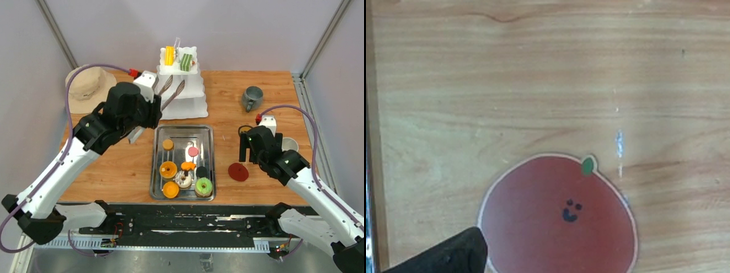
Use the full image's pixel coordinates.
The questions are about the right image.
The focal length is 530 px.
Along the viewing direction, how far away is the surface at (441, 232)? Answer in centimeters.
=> 30.2 centimetres
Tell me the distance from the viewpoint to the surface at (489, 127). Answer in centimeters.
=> 30.0 centimetres
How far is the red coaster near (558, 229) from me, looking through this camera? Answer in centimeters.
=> 29.4 centimetres
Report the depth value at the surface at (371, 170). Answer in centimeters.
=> 30.7 centimetres
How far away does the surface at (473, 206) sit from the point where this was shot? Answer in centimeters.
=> 30.0 centimetres
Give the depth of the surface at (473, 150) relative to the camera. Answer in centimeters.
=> 30.1 centimetres
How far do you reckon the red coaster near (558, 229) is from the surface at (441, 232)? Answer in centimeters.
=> 6.3 centimetres
